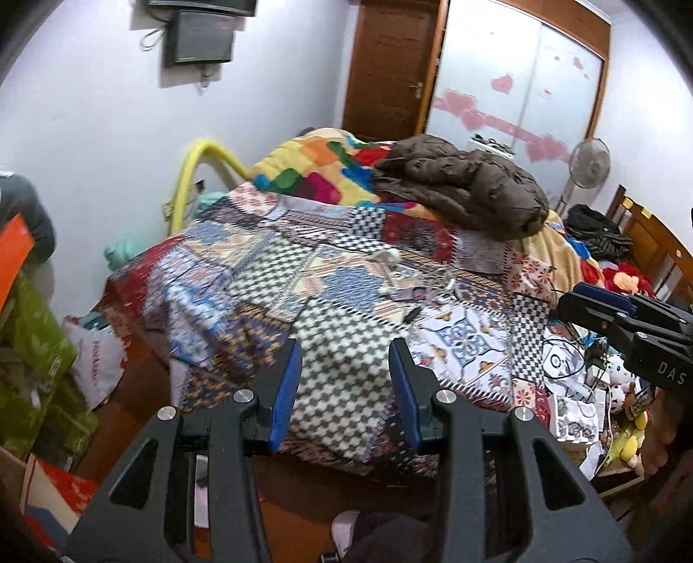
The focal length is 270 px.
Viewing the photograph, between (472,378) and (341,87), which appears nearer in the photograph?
(472,378)

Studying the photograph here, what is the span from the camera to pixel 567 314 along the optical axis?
12.7cm

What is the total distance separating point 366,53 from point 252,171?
2.412m

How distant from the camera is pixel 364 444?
381 mm

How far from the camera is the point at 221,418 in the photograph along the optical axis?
0.218 feet

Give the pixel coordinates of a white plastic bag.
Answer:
(93, 360)

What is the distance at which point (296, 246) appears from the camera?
60.6cm

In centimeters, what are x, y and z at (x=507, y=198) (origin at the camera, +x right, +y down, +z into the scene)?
(38.3, -19.4, 53.1)

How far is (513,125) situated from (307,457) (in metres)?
2.482

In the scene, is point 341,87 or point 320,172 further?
point 341,87

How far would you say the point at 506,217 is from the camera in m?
0.542

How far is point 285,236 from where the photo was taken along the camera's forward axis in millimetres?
622

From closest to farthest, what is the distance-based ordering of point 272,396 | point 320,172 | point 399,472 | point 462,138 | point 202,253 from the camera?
1. point 272,396
2. point 399,472
3. point 202,253
4. point 320,172
5. point 462,138

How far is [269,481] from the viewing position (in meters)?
0.569

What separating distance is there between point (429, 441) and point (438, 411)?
0.012m

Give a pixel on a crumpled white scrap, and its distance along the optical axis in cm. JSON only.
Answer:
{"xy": [388, 258], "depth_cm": 56.7}

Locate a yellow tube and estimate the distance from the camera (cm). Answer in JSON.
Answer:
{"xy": [186, 171], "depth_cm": 106.1}

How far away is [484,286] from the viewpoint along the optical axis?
22.43 inches

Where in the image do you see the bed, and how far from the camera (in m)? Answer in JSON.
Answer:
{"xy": [347, 381], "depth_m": 0.406}

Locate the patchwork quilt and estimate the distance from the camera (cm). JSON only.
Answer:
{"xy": [269, 269], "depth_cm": 53.8}

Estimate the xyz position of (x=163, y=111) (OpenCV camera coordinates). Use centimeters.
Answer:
(-83.1, -75.9, 80.0)

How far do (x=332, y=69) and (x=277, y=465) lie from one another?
3058 mm
